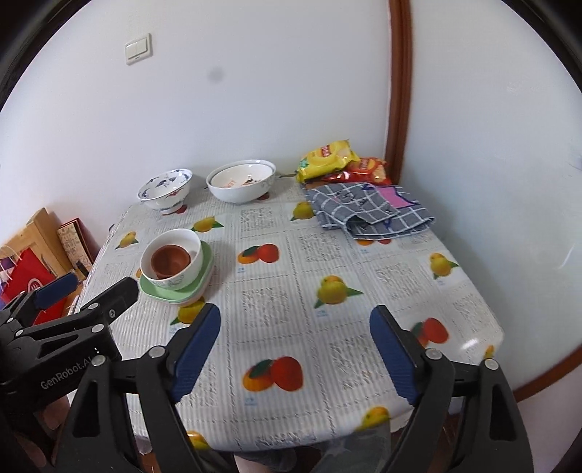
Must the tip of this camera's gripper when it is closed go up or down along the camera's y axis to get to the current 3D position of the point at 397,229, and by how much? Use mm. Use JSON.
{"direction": "up", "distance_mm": 80}

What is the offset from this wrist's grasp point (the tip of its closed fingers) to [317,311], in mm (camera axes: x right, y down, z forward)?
(34, 65, 220)

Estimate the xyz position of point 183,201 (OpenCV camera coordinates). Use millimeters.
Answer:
(-337, -140, 604)

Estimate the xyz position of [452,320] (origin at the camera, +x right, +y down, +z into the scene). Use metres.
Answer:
(0.278, 0.128, 0.312)

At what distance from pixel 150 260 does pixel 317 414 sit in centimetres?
37.0

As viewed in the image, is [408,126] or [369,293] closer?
[369,293]

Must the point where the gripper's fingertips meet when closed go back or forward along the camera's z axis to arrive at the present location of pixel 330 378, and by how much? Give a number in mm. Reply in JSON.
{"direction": "forward", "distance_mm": 140}

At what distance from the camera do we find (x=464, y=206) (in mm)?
479

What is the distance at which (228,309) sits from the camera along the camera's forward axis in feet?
1.166

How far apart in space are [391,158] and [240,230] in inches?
23.77

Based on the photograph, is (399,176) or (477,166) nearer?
(477,166)

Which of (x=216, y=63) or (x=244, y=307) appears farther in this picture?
(x=216, y=63)

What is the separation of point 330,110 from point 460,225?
1.740 feet

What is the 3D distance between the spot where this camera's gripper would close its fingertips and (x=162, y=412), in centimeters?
9.5

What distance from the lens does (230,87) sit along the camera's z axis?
1.684 ft

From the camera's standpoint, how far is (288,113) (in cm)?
60.5

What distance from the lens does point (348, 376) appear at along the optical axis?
0.270 meters

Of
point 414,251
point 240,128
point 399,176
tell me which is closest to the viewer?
point 414,251

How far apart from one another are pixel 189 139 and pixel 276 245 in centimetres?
45.9

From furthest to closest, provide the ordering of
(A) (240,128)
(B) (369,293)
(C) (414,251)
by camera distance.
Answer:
(A) (240,128) → (C) (414,251) → (B) (369,293)

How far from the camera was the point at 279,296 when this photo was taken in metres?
0.376

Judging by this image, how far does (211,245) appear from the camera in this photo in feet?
1.549

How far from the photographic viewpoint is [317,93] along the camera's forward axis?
574 millimetres

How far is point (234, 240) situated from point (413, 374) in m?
0.458

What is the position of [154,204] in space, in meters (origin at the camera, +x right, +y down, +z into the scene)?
(-0.384, -0.120, 0.515)

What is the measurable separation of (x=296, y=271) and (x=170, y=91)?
0.632 metres

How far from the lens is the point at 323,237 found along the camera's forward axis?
47.9 centimetres
